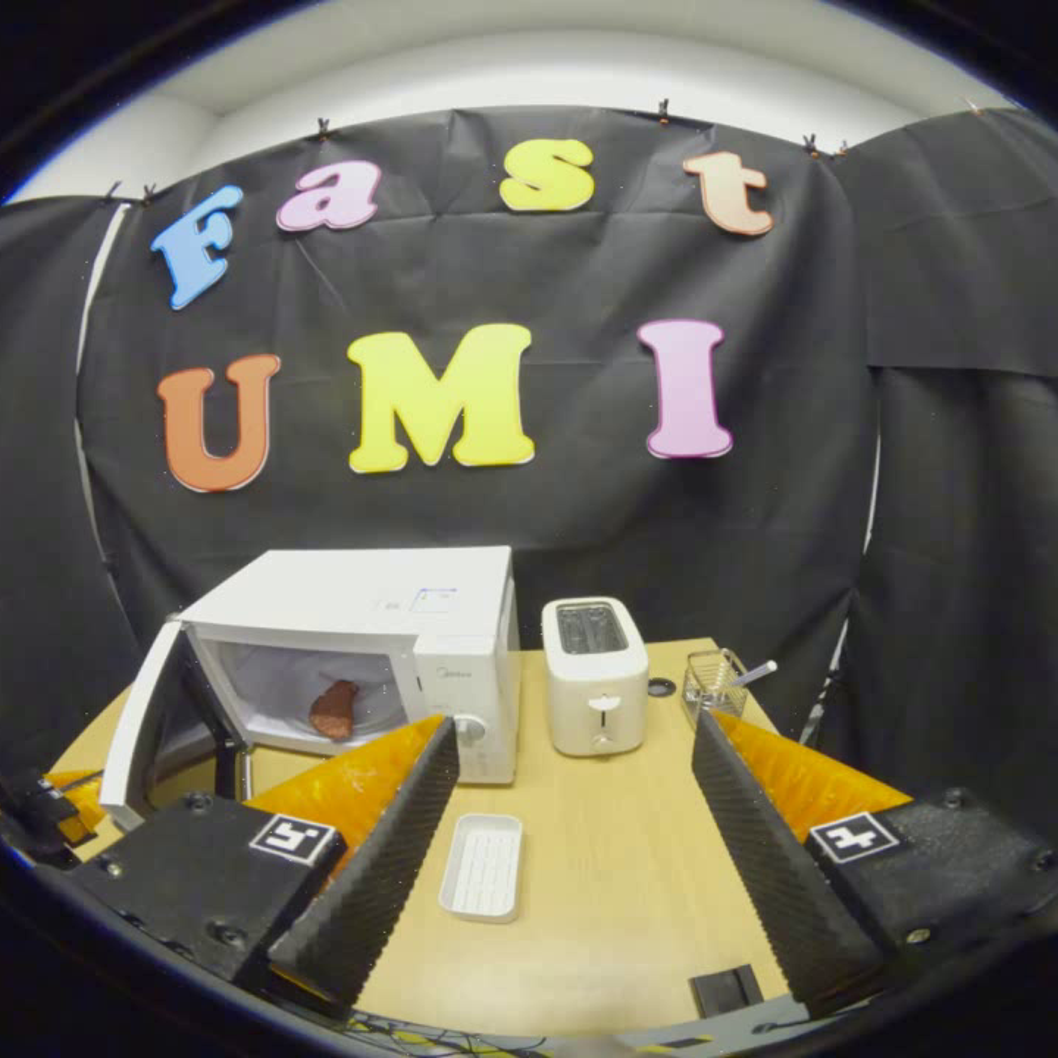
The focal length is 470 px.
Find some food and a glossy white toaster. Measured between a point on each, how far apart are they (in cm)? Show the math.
Food: at (332, 707), depth ≈ 56.6 cm
Glossy white toaster: at (594, 675), depth ≈ 52.7 cm
Gap across the image ≈ 36.7 cm
Depth gap = 56.6 - 52.7 = 3.9 cm
Total distance = sqrt(gap across the image^2 + depth gap^2) = sqrt(36.7^2 + 3.9^2) = 36.9 cm
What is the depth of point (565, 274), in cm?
78.2
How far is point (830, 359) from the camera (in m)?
0.805
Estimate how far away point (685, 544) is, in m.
0.923
